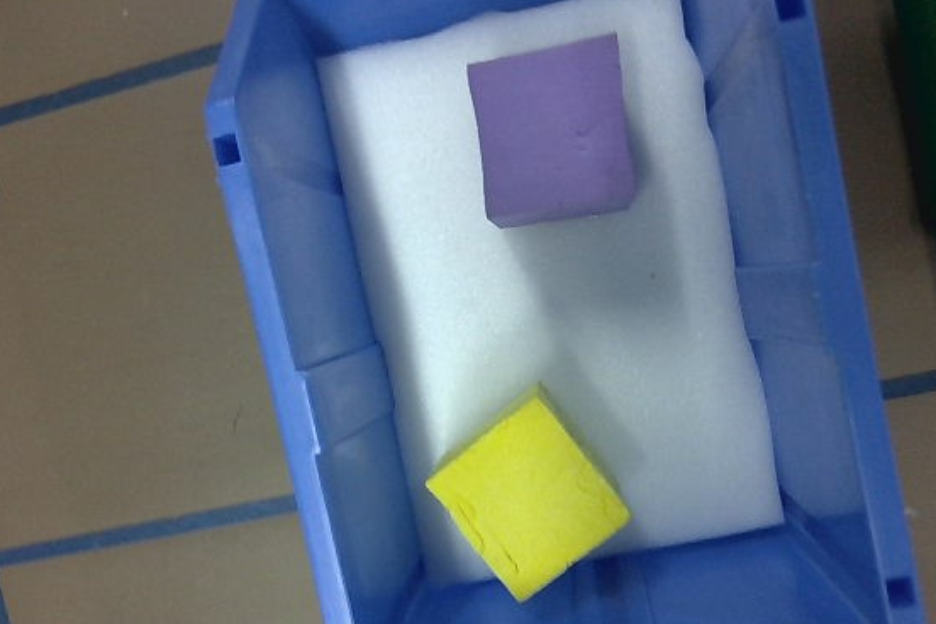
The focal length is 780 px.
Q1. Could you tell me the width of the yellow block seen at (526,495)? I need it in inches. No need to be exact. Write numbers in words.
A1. Two inches.

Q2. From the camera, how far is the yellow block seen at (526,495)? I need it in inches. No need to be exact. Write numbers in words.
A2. Twelve inches.

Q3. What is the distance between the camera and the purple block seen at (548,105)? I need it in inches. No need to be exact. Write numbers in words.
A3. Twelve inches.

